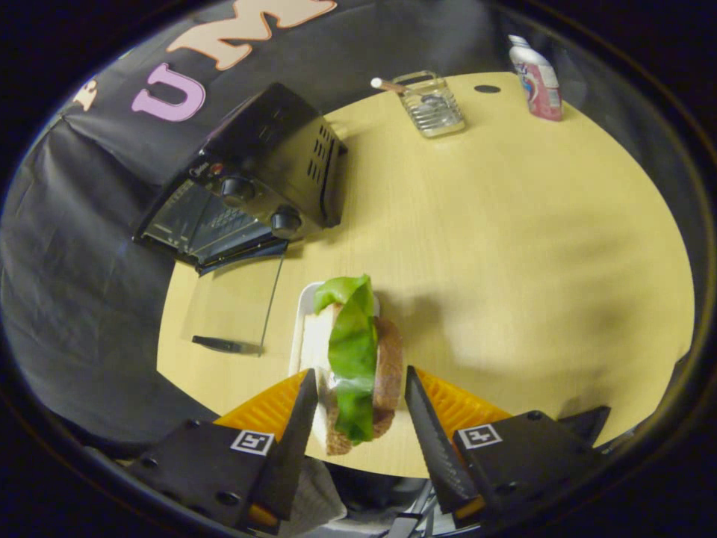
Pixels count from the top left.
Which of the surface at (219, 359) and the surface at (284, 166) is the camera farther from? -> The surface at (219, 359)
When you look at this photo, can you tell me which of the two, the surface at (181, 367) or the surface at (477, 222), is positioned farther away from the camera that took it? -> The surface at (181, 367)
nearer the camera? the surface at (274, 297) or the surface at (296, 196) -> The surface at (296, 196)
